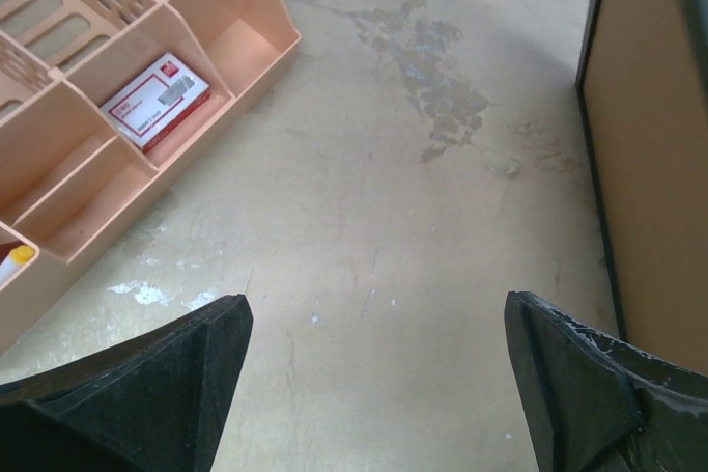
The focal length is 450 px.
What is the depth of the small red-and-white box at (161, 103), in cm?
30.2
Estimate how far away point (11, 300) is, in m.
0.240
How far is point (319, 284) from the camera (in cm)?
37.3
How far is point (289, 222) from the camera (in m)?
0.375
